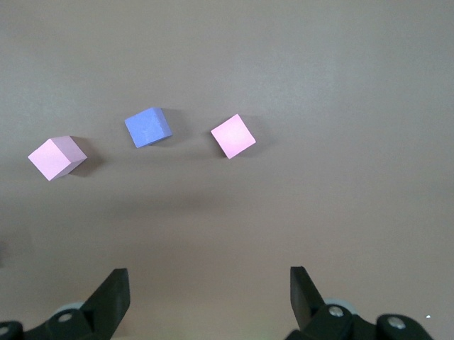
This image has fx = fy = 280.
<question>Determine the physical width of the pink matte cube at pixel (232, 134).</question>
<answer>5.7 centimetres</answer>
